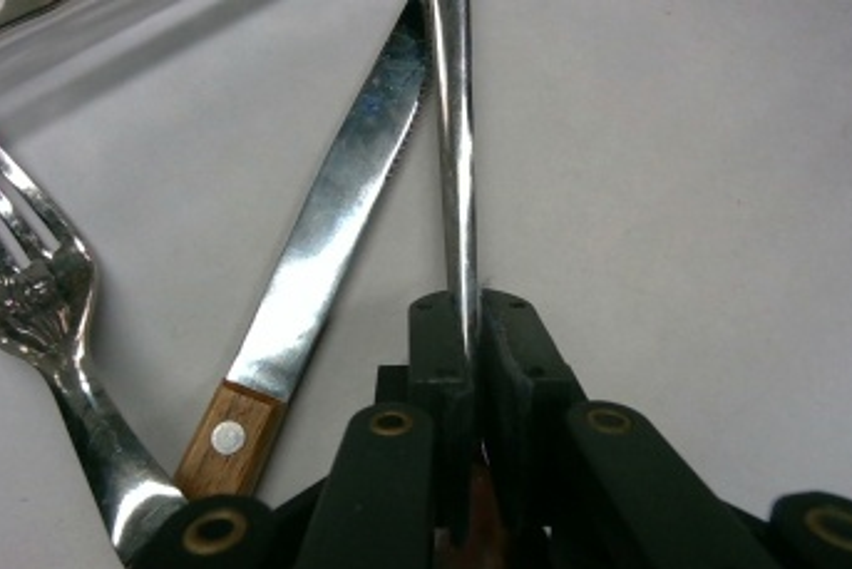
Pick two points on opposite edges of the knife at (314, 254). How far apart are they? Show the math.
Real size ~ 1.5 cm
Opposite edges: (285, 241), (346, 270)
Size in pixels = sqrt((346 - 285)**2 + (270 - 241)**2) = 68 px
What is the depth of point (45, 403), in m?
0.105
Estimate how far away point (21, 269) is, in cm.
10.9
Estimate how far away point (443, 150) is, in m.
0.129
